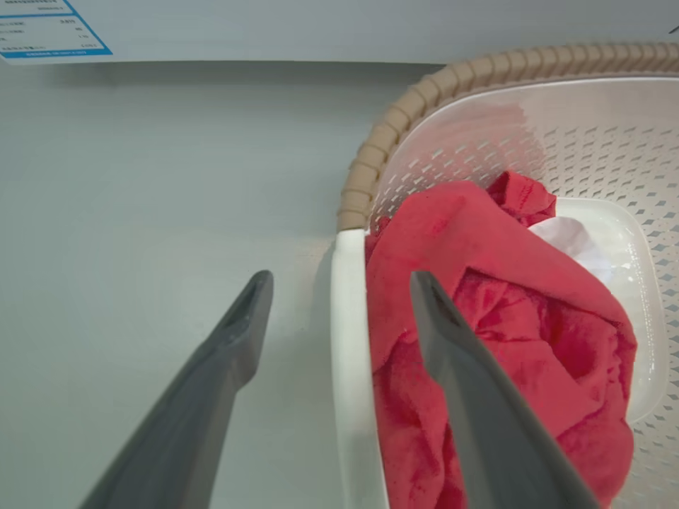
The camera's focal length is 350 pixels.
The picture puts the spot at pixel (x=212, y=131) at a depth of 22.6cm.
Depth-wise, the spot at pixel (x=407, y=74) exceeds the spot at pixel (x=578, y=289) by 12.2cm.
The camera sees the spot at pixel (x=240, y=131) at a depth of 23.0cm.
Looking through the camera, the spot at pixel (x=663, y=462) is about 20.6cm away.
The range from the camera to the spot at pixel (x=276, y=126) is 23.5cm.
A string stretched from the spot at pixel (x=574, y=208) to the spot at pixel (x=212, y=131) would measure 25.0cm.
